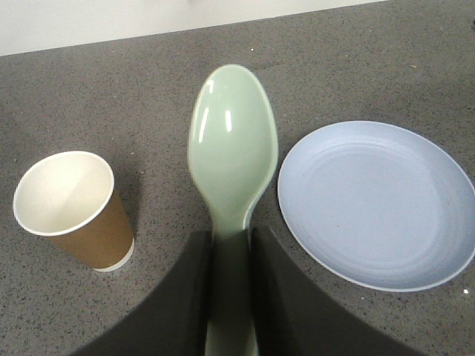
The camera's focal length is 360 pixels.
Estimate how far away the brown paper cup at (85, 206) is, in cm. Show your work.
Physical span ≈ 12.5 cm
Opposite edges: (26, 172), (132, 234)
Span in pixels = √((132 - 26)² + (234 - 172)²) = 123 px
Depth = focal length × physical span / span in pixels = 360 × 12.5 / 123 = 36.6 cm
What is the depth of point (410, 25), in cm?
64.5
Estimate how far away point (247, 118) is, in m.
0.136
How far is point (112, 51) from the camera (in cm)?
65.1
